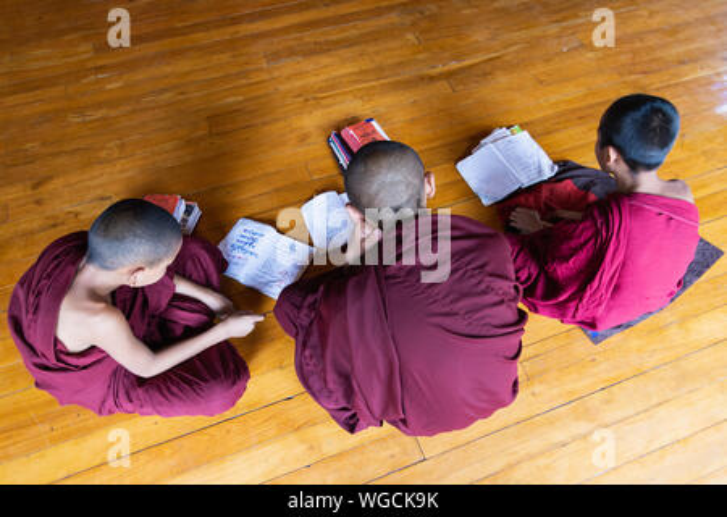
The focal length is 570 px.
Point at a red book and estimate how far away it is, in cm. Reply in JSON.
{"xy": [362, 134], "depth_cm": 128.5}
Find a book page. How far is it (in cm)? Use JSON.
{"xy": [264, 257], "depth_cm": 116.2}
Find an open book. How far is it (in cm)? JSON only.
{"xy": [504, 163], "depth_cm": 124.9}
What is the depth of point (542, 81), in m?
1.420
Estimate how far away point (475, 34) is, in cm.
150.7
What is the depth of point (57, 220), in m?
1.224
